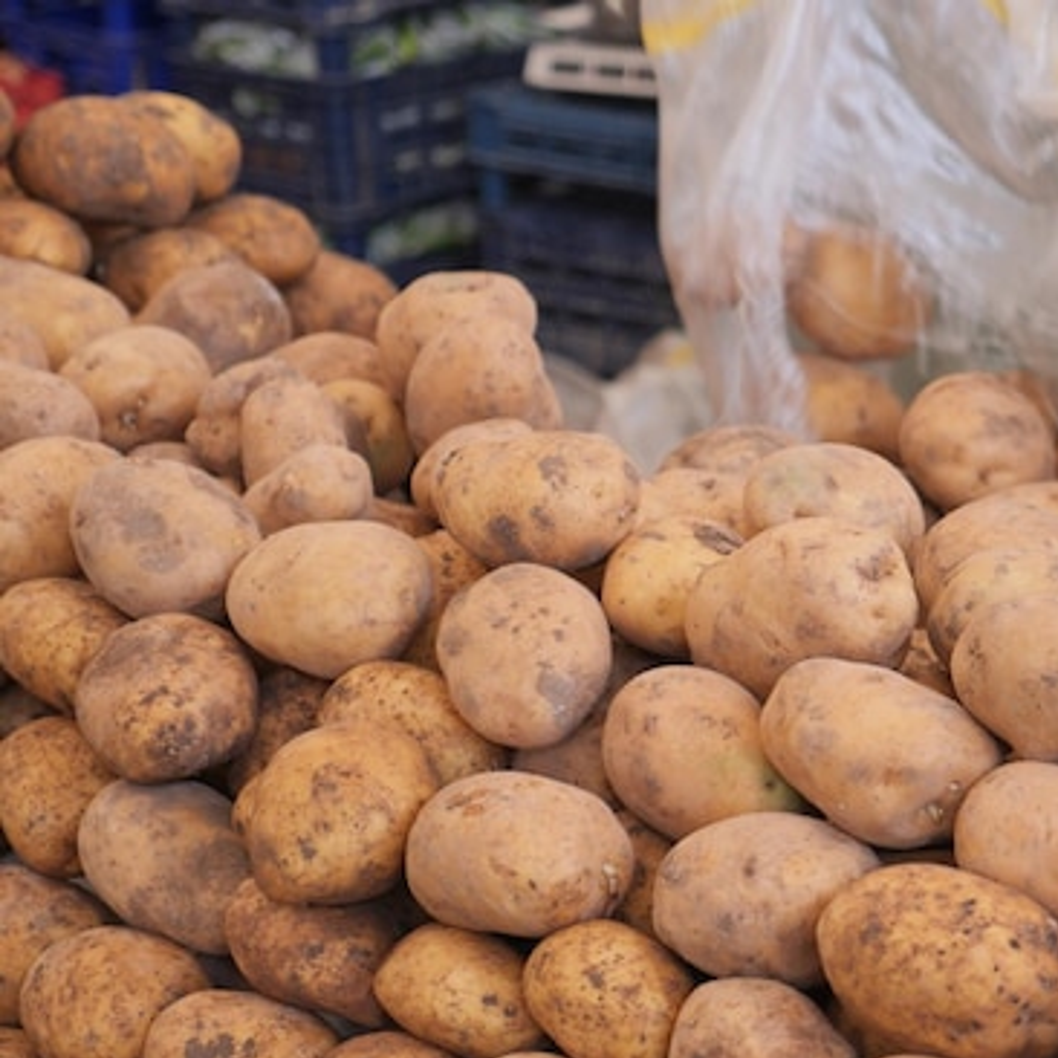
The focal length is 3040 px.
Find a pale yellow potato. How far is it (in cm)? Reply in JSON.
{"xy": [874, 750], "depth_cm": 120.3}
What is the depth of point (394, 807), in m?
1.25
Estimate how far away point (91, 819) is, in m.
1.30
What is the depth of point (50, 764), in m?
1.34
